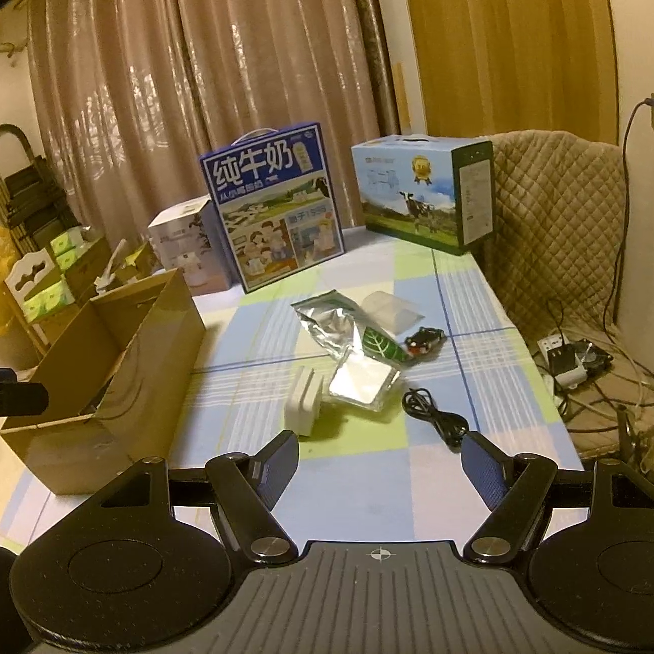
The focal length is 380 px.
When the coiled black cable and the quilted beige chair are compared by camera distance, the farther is the quilted beige chair.
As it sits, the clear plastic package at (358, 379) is 0.041 m tall.
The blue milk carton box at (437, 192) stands 0.206 m high.
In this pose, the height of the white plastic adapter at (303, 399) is 0.062 m.
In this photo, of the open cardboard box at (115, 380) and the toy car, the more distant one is the toy car.
